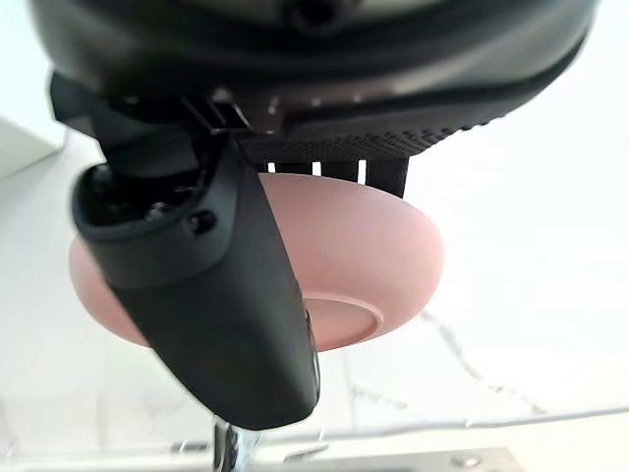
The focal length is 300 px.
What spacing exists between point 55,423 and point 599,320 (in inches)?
36.23

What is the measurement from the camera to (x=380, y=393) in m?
0.415

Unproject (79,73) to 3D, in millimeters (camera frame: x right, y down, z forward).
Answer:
(-40, -27, 49)

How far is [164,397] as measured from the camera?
1.681 ft

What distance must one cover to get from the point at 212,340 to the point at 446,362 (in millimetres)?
418

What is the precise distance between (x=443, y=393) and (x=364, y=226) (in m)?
0.388

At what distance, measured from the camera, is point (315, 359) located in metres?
0.105

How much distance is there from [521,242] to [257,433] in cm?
47.3

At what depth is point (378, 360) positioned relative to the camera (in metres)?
0.427

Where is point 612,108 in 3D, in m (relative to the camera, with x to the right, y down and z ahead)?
(0.427, -0.190, 0.421)

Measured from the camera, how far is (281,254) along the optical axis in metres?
0.072

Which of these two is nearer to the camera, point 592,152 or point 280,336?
point 280,336

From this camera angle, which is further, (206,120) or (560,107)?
(560,107)

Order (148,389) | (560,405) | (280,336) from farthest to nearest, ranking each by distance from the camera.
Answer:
(148,389), (560,405), (280,336)

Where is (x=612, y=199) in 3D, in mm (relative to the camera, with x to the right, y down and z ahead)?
(395, -54, 392)

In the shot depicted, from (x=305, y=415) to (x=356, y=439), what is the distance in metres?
0.372

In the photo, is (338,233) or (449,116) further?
(338,233)

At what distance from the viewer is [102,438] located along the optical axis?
1.725 feet

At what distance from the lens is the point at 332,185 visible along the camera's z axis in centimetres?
10.1

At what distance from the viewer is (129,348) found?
1.849ft

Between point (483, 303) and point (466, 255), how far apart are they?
70 mm

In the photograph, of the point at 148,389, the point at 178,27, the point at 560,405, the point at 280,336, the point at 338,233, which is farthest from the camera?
the point at 148,389

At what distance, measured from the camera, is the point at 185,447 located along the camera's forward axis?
18.69 inches
